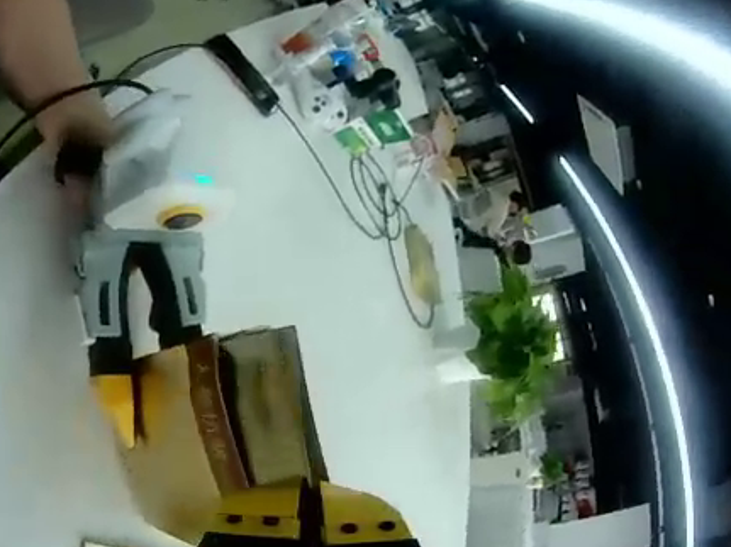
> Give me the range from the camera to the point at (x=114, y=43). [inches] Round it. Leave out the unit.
43
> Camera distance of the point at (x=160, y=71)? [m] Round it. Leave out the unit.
0.33
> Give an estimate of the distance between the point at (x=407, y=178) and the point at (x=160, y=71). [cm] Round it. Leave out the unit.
92
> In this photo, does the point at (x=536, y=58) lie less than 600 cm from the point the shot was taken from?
yes
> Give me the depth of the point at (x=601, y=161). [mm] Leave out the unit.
3504
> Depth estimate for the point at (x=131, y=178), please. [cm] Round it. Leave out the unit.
15
